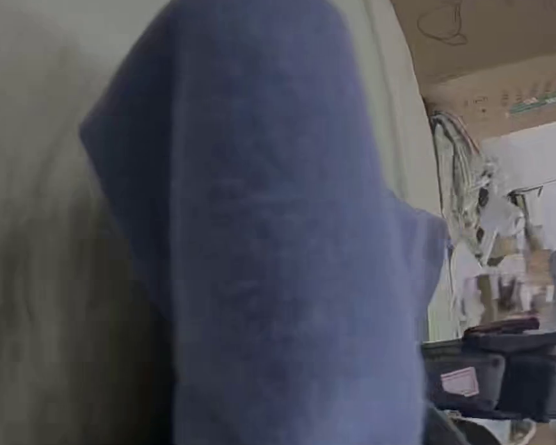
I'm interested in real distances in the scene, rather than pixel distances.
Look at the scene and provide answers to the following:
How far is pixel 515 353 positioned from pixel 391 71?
371mm

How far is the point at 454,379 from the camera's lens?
0.551ft

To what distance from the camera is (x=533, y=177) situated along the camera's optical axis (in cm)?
261.6

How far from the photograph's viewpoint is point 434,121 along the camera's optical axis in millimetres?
724

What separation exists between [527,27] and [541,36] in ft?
0.13

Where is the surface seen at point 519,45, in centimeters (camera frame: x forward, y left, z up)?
(60.3, -51.8, 37.4)

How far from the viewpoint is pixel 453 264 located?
540mm

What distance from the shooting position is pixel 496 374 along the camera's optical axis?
162 mm

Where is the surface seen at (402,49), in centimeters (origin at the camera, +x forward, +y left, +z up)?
(62.0, -23.8, 33.1)

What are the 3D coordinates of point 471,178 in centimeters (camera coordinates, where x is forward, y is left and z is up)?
(70.7, -41.7, 9.0)

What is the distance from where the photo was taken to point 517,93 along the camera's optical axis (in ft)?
2.45

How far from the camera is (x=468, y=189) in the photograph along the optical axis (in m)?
0.71

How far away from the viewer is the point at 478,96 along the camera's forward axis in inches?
29.97

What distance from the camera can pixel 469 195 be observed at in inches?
28.40
